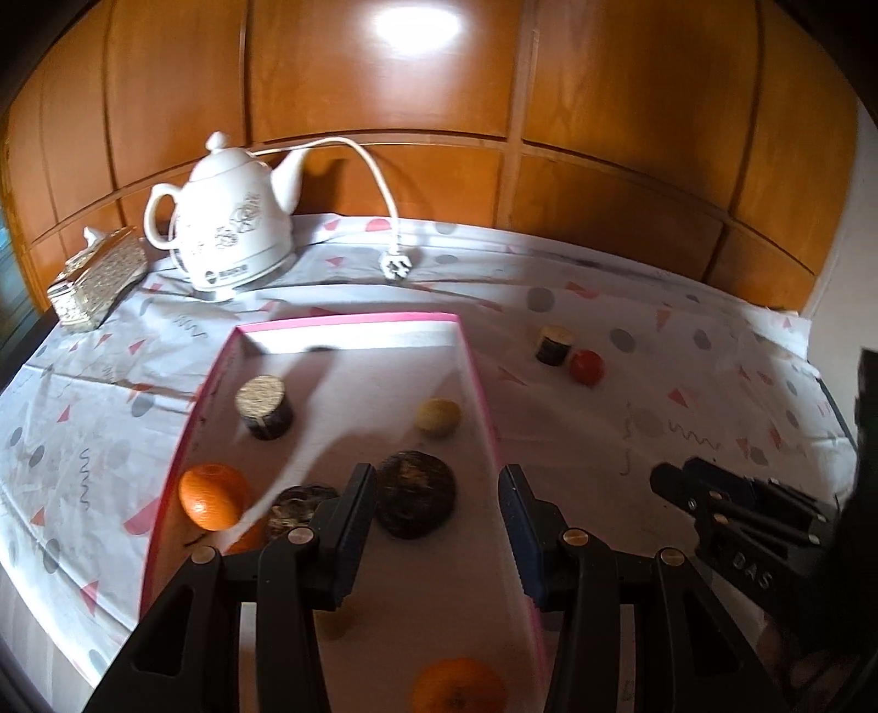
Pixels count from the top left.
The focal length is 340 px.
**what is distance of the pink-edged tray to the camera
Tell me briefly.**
It's about 144 mm away.

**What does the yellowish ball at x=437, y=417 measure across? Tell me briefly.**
Just about 26 mm.

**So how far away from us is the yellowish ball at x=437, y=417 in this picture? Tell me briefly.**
Its depth is about 203 mm.

